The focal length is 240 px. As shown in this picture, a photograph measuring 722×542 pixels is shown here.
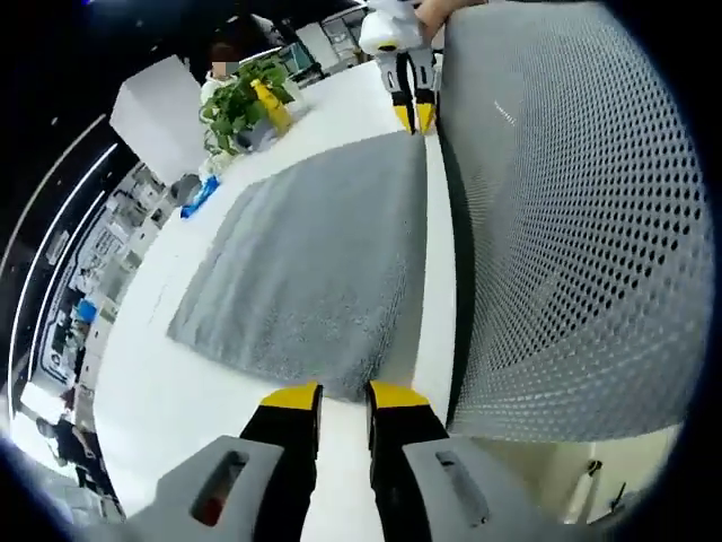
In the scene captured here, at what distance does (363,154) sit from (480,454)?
0.360 metres

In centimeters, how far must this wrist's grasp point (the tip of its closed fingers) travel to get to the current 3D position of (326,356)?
5.5

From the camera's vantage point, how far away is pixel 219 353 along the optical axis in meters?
0.225

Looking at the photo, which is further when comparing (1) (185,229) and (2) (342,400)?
(1) (185,229)

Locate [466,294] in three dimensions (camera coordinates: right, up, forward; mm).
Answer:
(84, -15, 161)

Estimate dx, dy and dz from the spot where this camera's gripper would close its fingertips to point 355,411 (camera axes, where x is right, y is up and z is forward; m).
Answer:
(0.005, -0.043, 0.019)

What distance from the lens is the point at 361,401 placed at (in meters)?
0.146

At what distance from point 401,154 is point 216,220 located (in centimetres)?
41.2

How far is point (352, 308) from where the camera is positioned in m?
0.189

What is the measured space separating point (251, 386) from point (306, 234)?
17.4 cm

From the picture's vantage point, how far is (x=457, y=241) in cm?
19.1

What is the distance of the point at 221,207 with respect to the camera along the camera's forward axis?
0.499 meters

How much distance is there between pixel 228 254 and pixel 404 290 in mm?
281

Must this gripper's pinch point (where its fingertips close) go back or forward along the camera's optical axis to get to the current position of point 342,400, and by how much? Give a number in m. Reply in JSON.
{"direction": "forward", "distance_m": 0.027}

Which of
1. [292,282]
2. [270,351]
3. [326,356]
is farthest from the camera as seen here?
[292,282]

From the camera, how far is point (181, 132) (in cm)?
213.0

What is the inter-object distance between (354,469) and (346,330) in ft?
0.347

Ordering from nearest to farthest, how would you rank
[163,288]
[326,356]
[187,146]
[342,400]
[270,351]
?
[342,400] → [326,356] → [270,351] → [163,288] → [187,146]

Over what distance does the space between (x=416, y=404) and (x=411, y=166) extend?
0.258m

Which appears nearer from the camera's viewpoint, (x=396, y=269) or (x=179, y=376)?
(x=396, y=269)

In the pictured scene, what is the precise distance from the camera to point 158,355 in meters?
0.292

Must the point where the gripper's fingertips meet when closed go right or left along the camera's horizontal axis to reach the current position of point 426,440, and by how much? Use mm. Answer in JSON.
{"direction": "right", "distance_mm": 26}

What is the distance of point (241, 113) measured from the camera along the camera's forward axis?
57.5 centimetres

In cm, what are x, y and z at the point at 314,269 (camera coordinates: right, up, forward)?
(-3.7, 0.5, 23.1)

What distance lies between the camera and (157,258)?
2.009ft

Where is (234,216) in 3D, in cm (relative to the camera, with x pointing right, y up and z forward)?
(-22.5, 11.1, 40.7)

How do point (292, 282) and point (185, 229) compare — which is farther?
point (185, 229)
